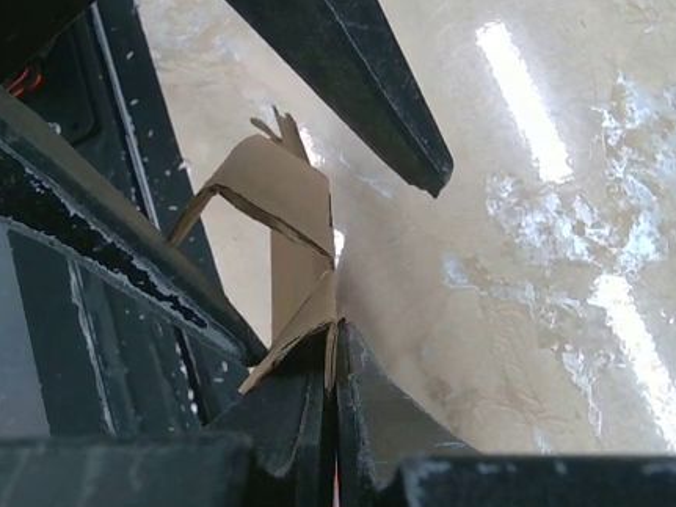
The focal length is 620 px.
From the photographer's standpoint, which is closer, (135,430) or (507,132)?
(507,132)

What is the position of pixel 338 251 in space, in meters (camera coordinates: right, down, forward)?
(0.000, -0.001, 0.380)

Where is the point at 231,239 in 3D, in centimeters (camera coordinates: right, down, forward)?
(-7.0, -0.9, 40.4)

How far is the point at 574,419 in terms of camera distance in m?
0.324

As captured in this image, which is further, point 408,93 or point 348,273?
point 348,273

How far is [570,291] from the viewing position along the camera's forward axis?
334 mm

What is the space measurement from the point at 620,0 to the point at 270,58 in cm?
21.6

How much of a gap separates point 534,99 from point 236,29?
0.208 m

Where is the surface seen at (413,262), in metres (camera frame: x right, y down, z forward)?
(0.044, 0.006, 0.364)

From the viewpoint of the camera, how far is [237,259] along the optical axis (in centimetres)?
40.1

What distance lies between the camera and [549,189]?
346 millimetres

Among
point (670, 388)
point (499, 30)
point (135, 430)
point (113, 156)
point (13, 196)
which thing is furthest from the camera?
point (113, 156)

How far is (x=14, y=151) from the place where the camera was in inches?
3.16

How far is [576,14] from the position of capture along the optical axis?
355 millimetres

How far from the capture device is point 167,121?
0.434m

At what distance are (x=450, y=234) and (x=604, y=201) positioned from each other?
85 millimetres

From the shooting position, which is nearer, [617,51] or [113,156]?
[617,51]

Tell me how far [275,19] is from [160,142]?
34.3 cm

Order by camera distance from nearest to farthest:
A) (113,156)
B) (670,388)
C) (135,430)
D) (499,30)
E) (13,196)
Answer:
(13,196)
(670,388)
(499,30)
(135,430)
(113,156)

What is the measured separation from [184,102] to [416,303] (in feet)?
0.709

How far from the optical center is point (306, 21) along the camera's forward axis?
10.0cm

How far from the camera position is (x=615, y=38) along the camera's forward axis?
346 millimetres

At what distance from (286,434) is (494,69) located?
1.084 ft
